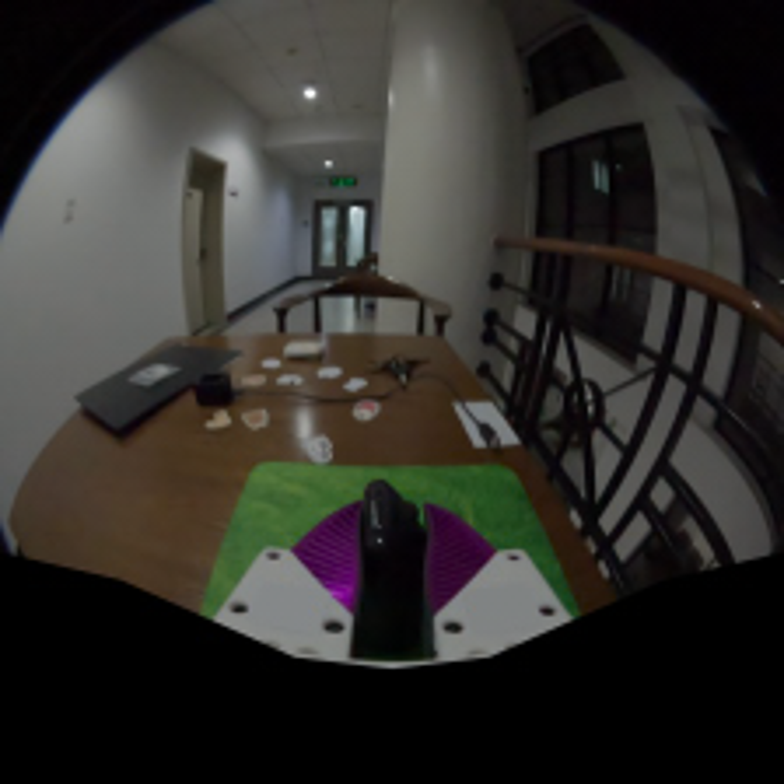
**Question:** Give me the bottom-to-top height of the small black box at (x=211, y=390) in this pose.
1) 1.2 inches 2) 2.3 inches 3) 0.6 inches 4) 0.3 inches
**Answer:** 1

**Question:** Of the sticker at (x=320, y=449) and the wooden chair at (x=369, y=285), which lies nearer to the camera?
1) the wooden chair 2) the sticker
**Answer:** 2

